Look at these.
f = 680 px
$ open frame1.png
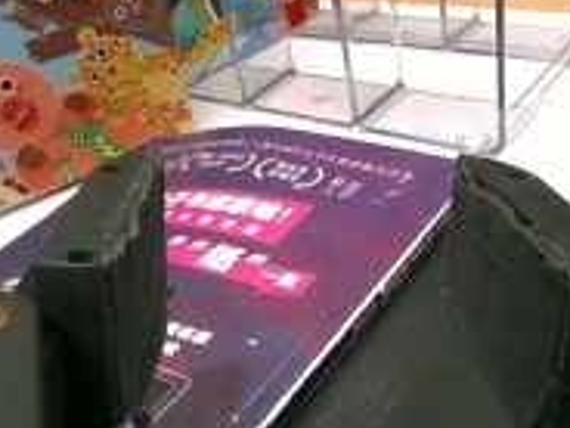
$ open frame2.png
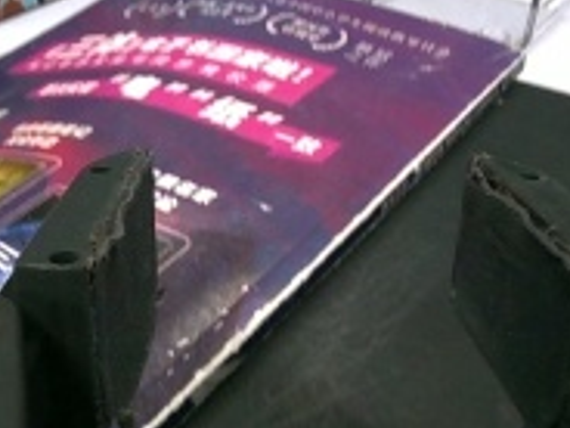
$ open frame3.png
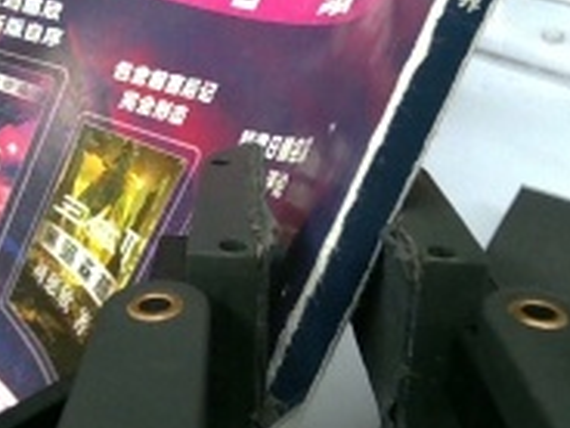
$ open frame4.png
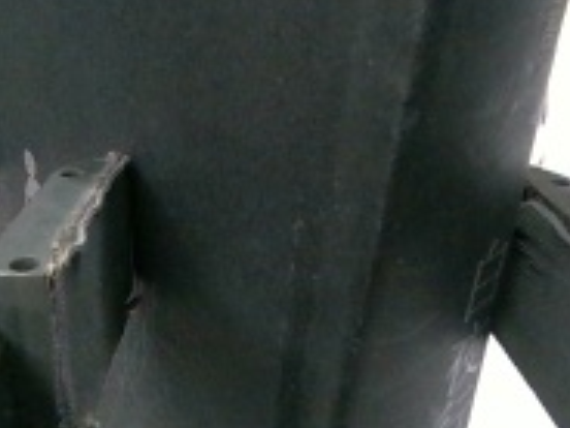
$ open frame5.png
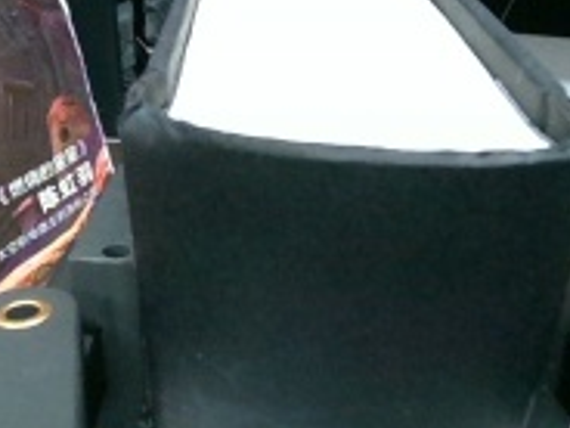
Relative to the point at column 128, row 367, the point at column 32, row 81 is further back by 128mm.
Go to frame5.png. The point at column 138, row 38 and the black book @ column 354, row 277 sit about 1751mm from each other.
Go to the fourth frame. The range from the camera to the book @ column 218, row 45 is 70mm.
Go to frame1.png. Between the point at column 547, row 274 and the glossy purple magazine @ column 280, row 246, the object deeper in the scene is the glossy purple magazine @ column 280, row 246.
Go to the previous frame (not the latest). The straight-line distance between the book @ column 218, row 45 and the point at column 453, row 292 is 36mm.
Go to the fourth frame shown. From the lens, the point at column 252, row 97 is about 68mm away.
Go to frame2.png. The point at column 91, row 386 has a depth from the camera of 78mm.
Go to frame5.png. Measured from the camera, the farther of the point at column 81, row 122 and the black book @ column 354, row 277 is the point at column 81, row 122.
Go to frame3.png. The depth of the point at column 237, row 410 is 79mm.
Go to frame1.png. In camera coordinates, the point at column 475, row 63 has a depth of 393mm.
